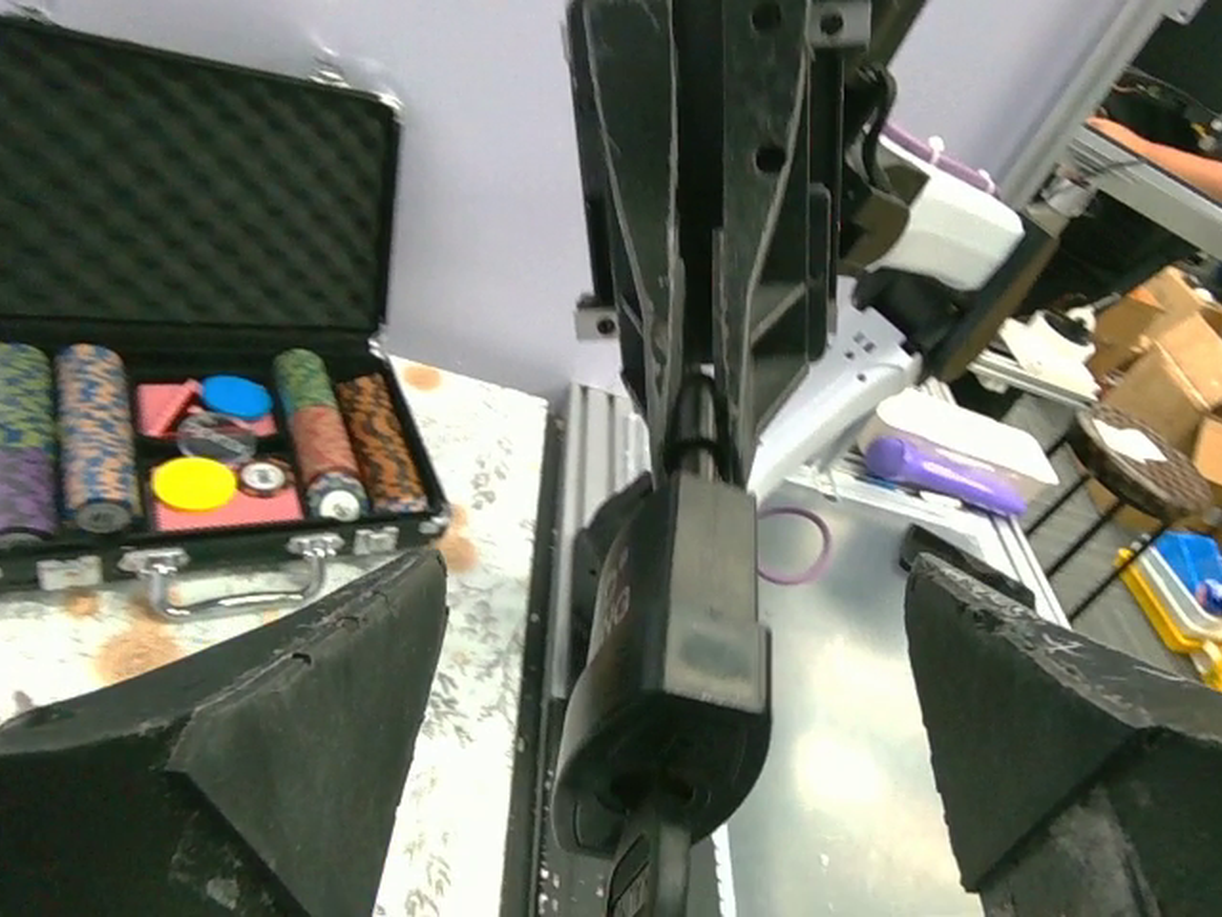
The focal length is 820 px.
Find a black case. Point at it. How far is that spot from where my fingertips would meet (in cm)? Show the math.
Where the fingertips would meet: pixel (667, 571), depth ≈ 14.9 cm
Black case: pixel (167, 182), depth ≈ 60.8 cm
Ahead = object depth − fingertip depth = 60.8 − 14.9 = 45.9 cm
Right of the fingertips ≈ -38.1 cm
Down from the fingertips ≈ -23.2 cm
Total distance = √(ahead² + right² + down²) = √(45.9² + (-38.1)² + (-23.2)²) = 64.0 cm
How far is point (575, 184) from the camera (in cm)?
74.3
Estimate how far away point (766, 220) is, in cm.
19.2
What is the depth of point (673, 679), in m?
0.122
